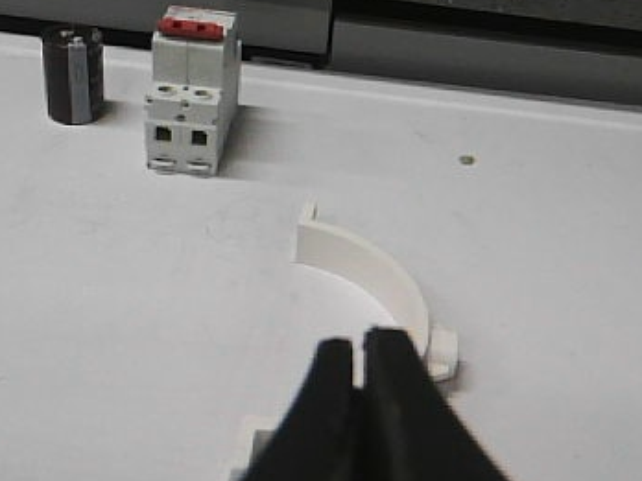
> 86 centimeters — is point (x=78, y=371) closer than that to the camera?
yep
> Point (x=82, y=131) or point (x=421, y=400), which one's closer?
point (x=421, y=400)
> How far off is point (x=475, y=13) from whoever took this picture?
54.4 centimeters
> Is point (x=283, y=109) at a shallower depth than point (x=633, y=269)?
nope
